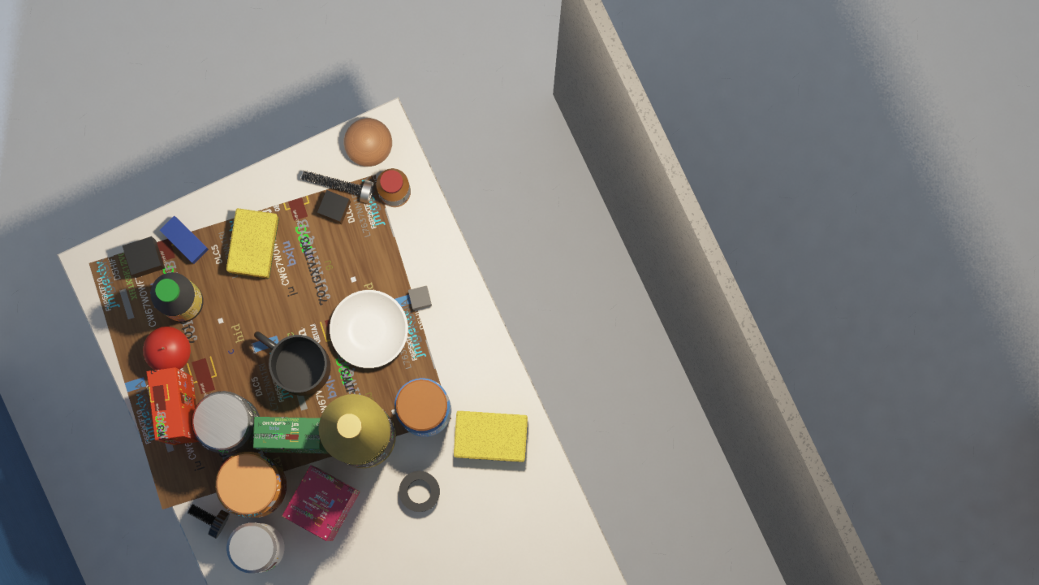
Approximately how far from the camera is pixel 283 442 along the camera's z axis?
10.674 feet

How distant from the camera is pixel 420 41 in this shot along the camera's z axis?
411.9 cm

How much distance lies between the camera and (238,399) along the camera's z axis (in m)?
3.301

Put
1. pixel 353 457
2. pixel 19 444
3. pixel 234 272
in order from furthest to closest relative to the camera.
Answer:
pixel 19 444, pixel 234 272, pixel 353 457

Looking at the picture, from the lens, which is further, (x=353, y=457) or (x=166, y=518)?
(x=166, y=518)

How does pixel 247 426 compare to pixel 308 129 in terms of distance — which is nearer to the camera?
pixel 247 426

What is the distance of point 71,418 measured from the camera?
13.307ft

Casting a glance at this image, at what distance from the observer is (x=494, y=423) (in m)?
3.391

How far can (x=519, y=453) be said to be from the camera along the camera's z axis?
338.7cm

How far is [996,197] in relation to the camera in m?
4.096

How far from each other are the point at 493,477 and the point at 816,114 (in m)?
1.024

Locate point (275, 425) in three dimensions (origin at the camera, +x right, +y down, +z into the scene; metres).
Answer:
(-0.317, 0.172, 3.255)

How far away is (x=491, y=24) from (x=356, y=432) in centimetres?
119.2

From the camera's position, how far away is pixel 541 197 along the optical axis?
4.094 m

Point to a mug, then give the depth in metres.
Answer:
(297,363), 3.428 metres

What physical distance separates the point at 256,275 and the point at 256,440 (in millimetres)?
272

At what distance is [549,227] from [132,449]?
765 millimetres

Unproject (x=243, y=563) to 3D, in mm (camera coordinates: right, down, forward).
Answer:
(-361, 355, 3284)

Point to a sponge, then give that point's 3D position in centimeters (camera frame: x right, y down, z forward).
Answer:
[490,436], at (-3.9, 19.5, 338.9)
